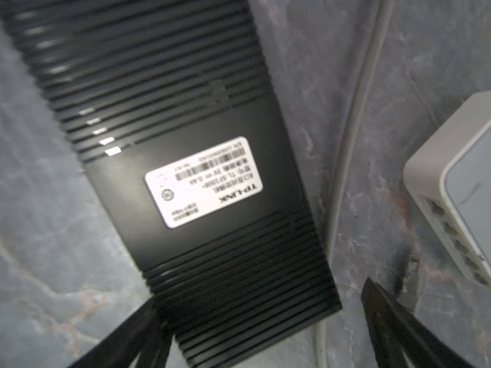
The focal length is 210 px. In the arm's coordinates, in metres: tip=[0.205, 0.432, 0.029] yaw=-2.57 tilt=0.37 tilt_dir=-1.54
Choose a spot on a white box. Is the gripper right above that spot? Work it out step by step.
White box: pixel (483, 174)
Spot straight below the gripper: (268, 294)
Error right in the image ≈ 0.107 m
Error up in the image ≈ 0.050 m
Image right, in the arm's axes = (cos(yaw), sin(yaw)) = (cos(-2.57), sin(-2.57)) = (-0.841, -0.541)
Image up, in the arm's axes = (-sin(yaw), cos(yaw)) = (0.541, -0.841)
Move = error right * image right + error up * image up = 0.107 * (-0.841, -0.541) + 0.050 * (0.541, -0.841) = (-0.063, -0.100) m
Target = tip + move = (0.205, 0.432) + (-0.063, -0.100) = (0.142, 0.332) m
Distance to move = sqrt((-0.063)^2 + (-0.100)^2) = 0.118 m
Lined up (within 0.02 m)? 0.118 >= 0.02, so no
